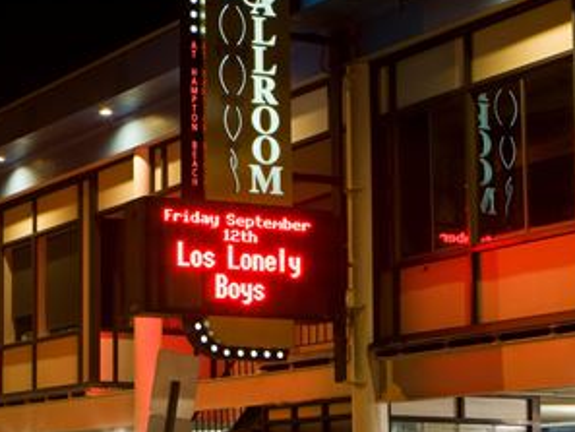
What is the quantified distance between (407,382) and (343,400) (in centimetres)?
182

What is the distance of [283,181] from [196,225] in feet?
4.19

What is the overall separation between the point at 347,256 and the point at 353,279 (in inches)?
11.1

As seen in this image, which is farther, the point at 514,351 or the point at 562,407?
the point at 562,407

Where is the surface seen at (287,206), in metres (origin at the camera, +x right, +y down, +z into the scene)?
(0.00, -0.11, 17.99)

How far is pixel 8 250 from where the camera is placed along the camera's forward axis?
28.3 m

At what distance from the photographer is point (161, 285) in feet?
56.3

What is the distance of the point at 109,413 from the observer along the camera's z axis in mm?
24822

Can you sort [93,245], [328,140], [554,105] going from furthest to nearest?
[93,245] > [328,140] > [554,105]

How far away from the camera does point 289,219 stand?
17.9 m

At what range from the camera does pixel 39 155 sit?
2634 cm

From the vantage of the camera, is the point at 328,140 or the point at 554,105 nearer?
the point at 554,105

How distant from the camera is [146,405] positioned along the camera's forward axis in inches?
903

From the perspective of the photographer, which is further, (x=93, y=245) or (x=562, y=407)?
(x=93, y=245)

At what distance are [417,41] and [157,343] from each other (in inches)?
280

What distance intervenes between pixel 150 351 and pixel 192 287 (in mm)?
5878

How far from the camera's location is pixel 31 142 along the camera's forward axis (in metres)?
25.8

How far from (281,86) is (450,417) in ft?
14.4

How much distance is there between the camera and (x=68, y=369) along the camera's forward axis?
84.6ft

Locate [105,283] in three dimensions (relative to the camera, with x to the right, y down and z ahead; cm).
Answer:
(-282, 105, 2488)

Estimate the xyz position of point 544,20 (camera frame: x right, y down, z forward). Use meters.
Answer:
(2.66, -2.02, 16.74)

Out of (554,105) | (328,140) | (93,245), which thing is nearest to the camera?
(554,105)

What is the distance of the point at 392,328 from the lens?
18522 millimetres
